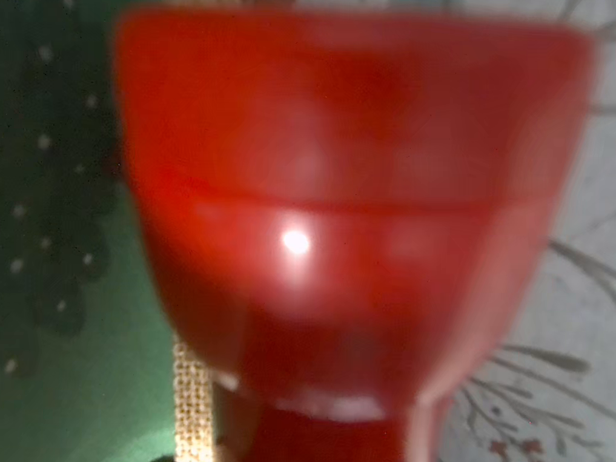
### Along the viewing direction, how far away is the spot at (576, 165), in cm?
6.0 cm

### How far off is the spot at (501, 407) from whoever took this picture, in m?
0.076 m

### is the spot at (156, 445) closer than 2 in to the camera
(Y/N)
N

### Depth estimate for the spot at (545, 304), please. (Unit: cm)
6.7 cm

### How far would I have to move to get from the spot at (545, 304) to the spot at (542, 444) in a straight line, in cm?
2.9 cm

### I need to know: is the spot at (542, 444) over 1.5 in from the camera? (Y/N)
Y

